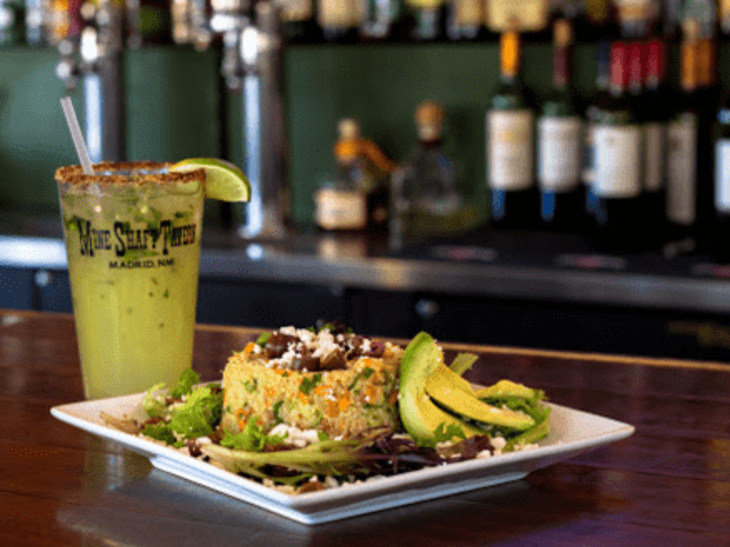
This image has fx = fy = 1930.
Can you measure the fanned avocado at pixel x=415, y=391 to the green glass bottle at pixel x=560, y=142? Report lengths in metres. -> about 1.50 m
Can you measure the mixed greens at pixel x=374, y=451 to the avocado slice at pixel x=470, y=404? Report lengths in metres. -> about 0.08 m
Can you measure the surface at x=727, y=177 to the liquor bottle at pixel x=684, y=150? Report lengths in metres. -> about 0.16 m
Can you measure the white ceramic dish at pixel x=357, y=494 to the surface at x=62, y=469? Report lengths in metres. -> about 0.23 m
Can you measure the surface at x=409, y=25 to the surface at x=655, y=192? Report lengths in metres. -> about 0.48 m
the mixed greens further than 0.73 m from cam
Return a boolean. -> true
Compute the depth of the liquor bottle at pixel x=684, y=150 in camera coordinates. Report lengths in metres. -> about 2.53 m
